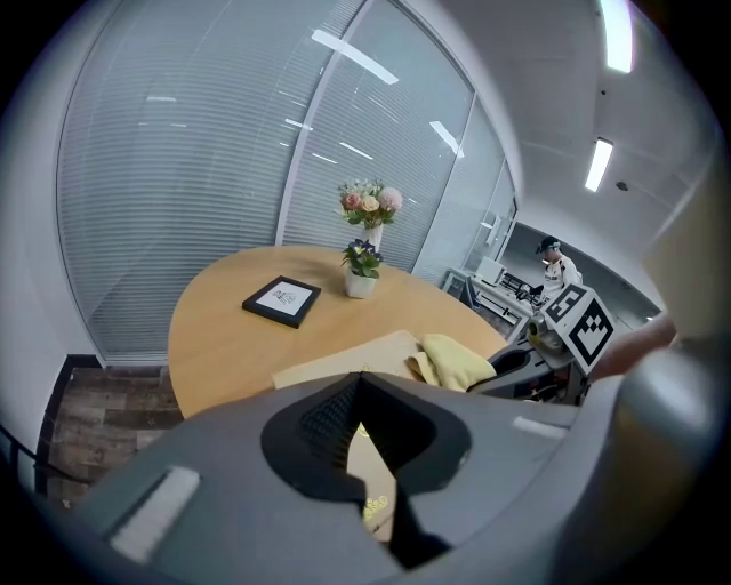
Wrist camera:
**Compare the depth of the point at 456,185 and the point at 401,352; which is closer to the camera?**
The point at 401,352

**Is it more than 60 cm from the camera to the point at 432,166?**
Yes

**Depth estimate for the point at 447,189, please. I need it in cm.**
118.6 cm

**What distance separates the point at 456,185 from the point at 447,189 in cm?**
15.2 cm

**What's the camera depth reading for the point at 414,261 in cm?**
138.4 cm

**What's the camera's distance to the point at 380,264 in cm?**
88.8 cm

